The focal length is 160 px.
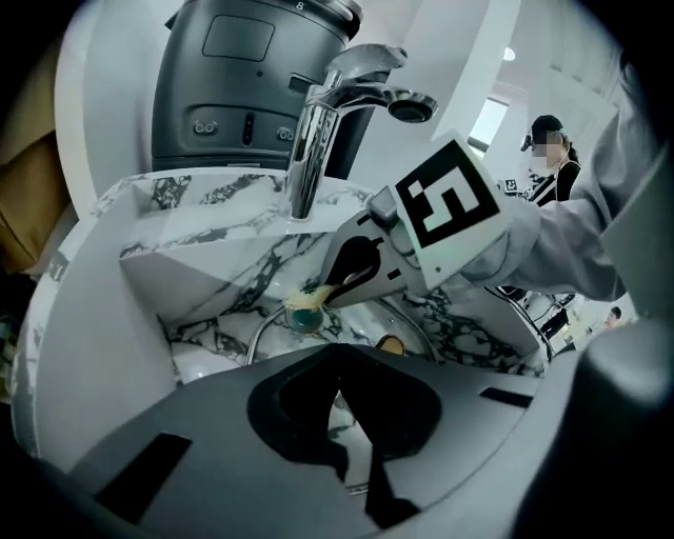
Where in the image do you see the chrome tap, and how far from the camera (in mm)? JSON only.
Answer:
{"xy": [316, 127], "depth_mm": 128}

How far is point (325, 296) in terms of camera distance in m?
0.191

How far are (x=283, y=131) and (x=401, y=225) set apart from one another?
0.531 m

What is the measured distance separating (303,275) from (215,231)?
13.7cm

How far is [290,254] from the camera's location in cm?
19.4

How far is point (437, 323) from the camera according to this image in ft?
0.885

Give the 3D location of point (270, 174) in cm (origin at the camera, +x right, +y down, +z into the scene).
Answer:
(-8.8, -12.6, 18.6)

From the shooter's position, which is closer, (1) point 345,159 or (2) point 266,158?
(2) point 266,158

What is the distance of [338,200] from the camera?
0.279 metres

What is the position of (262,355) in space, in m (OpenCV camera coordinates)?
(-0.098, 0.117, 0.186)

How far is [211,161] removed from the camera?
1.106 ft

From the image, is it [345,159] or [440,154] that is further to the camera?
[345,159]

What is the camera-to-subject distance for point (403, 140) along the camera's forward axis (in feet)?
1.210

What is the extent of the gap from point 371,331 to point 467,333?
17.7 centimetres

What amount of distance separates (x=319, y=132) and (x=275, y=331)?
25.7 centimetres

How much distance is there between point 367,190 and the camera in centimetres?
30.0

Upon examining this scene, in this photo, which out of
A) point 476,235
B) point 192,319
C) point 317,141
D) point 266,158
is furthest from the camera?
point 266,158

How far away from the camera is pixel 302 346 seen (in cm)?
21.3
